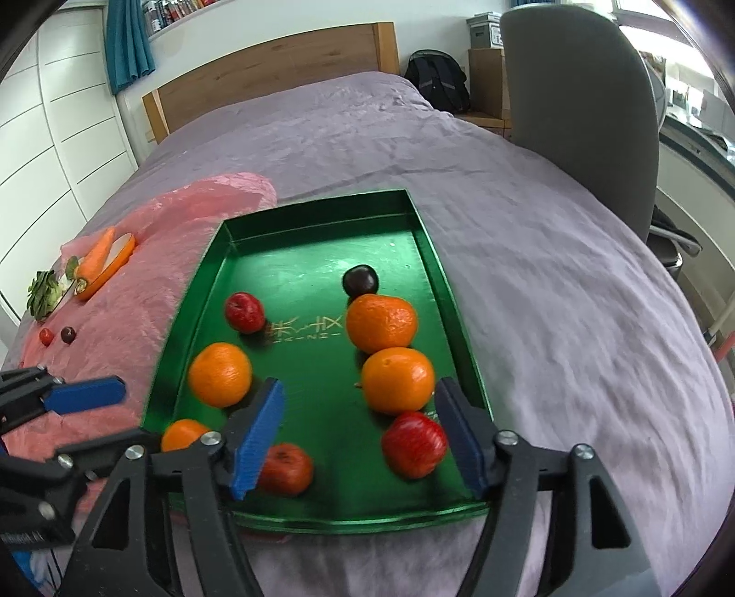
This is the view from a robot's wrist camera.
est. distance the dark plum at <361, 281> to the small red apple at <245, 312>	0.092m
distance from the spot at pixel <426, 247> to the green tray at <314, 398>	0.150m
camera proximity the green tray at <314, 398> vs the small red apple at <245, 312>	the green tray
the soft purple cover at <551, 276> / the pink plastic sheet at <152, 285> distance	0.419m
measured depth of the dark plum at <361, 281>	0.215m
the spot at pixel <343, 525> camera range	0.111m
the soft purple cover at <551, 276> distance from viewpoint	0.203m
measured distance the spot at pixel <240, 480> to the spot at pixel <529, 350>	0.182m
